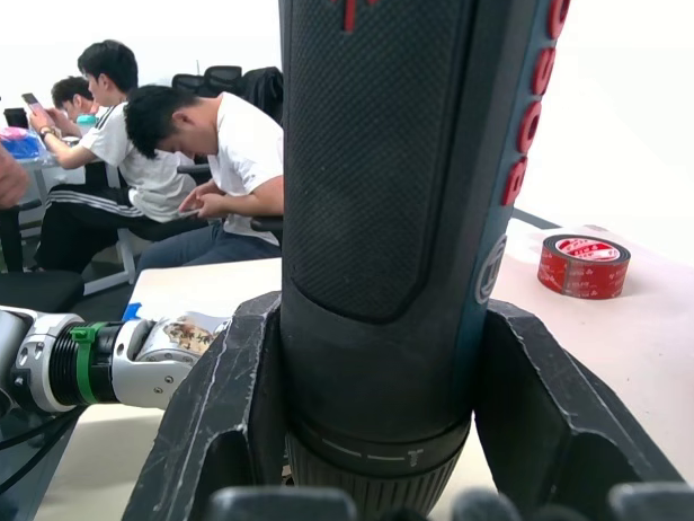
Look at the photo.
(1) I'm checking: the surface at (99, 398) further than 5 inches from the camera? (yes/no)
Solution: yes
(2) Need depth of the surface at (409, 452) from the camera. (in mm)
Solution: 75 millimetres
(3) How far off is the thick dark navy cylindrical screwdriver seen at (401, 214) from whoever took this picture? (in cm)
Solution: 5.7 centimetres
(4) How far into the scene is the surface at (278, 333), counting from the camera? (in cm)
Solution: 7.8 centimetres
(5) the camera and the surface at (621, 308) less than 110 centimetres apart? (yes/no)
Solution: yes
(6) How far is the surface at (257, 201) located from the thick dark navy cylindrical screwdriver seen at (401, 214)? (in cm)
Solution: 118.0 centimetres
